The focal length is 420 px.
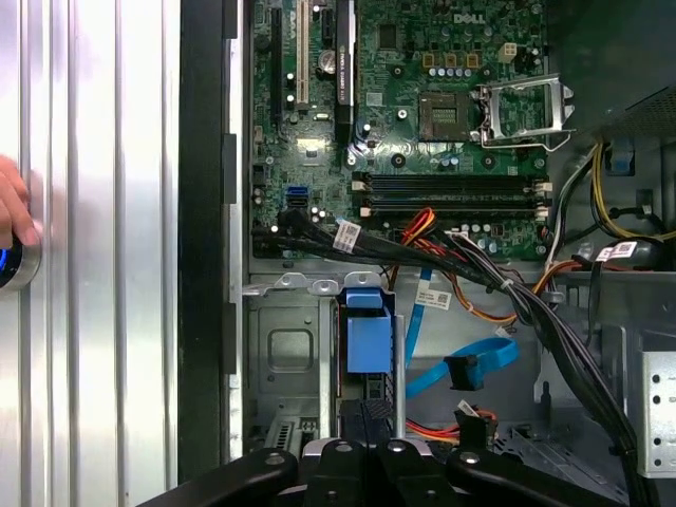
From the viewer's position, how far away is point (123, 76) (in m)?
0.36

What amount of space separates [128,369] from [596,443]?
1.200 feet

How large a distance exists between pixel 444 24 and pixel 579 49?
0.351ft

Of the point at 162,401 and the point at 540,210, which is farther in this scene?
the point at 162,401

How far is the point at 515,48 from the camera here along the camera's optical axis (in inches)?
13.62

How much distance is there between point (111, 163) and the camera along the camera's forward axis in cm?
35.7

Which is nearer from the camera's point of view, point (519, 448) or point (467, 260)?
point (467, 260)

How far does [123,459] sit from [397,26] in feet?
1.42

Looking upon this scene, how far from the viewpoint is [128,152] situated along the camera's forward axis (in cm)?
35.8

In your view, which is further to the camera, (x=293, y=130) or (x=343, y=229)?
(x=293, y=130)

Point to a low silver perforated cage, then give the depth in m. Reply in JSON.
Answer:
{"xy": [280, 348], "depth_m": 0.352}

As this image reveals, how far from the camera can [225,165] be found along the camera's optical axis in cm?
18.8

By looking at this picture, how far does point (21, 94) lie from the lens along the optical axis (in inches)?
13.98

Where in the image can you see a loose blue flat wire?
(465, 370)

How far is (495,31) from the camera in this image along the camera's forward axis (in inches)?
13.77

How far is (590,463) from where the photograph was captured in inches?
11.57

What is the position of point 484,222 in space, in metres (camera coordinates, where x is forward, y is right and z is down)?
(0.342, 0.121, -0.029)

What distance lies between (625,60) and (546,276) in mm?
155

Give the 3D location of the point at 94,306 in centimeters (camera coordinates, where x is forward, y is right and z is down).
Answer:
(35.4, -20.5, 4.2)
